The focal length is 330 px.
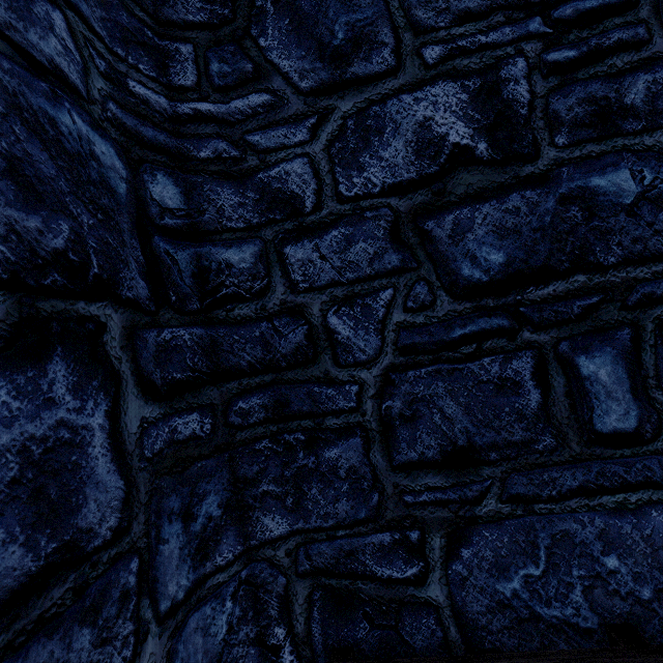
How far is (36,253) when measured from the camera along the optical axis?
1.03 m

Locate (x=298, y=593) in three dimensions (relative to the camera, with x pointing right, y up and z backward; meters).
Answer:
(-0.17, -1.38, -1.75)

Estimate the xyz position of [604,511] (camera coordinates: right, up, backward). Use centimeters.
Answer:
(133, -87, -161)

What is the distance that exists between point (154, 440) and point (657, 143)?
275 cm

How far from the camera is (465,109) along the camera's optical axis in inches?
70.1

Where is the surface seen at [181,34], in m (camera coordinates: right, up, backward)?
(-0.87, 1.73, -1.94)

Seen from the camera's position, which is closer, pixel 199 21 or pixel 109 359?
pixel 109 359

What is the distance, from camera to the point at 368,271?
5.94 ft

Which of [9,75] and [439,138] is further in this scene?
[439,138]

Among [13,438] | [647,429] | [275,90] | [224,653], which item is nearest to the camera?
[13,438]

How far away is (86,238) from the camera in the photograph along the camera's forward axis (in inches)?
48.5

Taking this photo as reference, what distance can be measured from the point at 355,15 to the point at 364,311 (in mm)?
1688

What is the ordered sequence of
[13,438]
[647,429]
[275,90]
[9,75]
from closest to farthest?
[13,438]
[9,75]
[647,429]
[275,90]

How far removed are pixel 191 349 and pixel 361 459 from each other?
41.4 inches

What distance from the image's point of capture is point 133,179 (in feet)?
5.17

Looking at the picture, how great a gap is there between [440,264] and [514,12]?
1.40 meters

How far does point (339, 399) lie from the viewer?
70.9 inches

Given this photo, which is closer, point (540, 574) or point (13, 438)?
point (13, 438)

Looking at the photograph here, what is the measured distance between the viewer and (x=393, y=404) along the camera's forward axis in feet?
5.79

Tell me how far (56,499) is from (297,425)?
3.50 ft

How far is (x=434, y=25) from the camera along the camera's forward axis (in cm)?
182

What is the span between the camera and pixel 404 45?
6.03ft

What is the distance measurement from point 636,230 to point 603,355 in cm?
65
